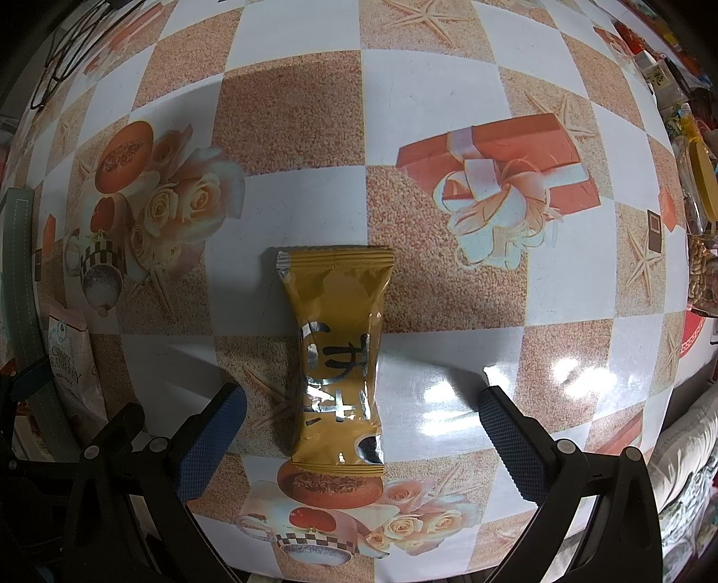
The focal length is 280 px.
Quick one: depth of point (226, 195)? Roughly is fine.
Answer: Roughly 10 centimetres
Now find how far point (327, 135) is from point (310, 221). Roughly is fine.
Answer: Roughly 4 centimetres
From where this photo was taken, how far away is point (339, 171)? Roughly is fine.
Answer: Roughly 10 centimetres
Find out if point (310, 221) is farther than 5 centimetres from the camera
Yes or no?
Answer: Yes
